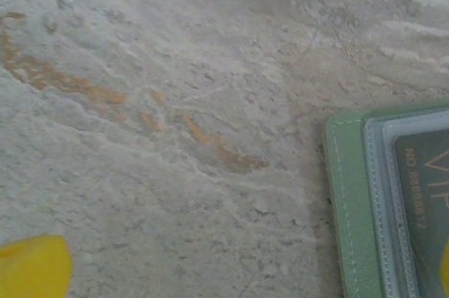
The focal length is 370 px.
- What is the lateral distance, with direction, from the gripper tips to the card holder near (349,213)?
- right by 3.0 centimeters
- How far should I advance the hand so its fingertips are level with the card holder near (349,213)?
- 2.4 centimeters
